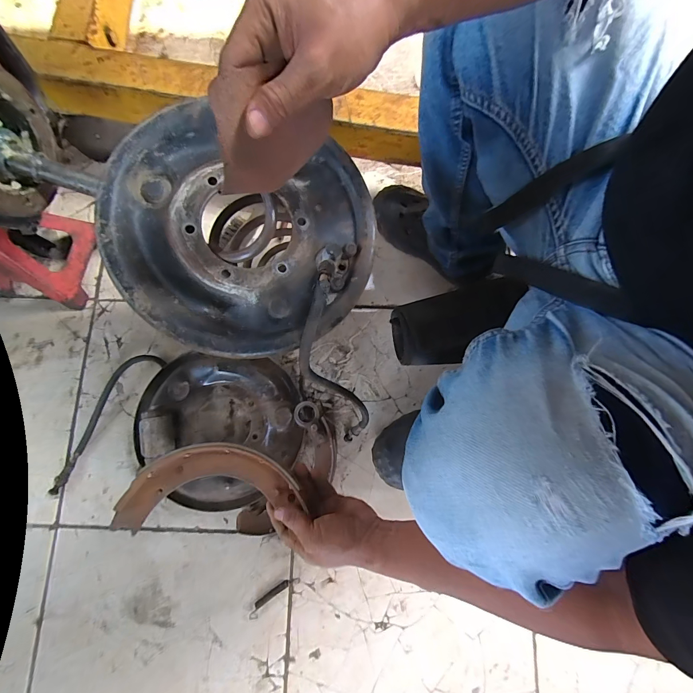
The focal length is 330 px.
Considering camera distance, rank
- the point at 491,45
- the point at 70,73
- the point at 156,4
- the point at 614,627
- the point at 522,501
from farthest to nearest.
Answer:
the point at 156,4 → the point at 70,73 → the point at 491,45 → the point at 614,627 → the point at 522,501

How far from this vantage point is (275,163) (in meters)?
0.26

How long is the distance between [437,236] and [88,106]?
622mm

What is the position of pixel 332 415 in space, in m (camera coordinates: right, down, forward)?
(-0.025, 0.125, 0.592)

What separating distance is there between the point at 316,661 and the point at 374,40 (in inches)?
30.14

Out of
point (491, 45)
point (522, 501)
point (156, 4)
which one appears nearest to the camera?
point (522, 501)

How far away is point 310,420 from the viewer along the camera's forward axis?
0.57 m

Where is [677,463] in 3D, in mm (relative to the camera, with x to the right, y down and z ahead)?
(171, 60, 168)

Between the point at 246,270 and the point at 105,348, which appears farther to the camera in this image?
the point at 105,348

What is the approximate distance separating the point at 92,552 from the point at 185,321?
0.50 m

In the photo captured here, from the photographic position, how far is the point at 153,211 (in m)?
0.33

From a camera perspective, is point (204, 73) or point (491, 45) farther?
point (204, 73)

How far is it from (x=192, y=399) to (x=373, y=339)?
13.10 inches

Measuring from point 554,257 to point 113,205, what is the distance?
1.472 feet

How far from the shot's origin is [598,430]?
0.540 ft

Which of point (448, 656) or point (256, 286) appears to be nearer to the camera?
point (256, 286)

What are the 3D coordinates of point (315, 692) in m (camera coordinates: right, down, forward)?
(-0.049, 0.543, 0.512)

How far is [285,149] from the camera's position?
25.0 cm

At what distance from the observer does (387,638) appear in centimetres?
53.0

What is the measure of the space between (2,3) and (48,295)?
0.66 meters

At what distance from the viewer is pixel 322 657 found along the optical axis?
1.710 feet

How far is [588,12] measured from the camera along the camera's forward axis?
0.878 ft

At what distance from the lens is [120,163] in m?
0.31
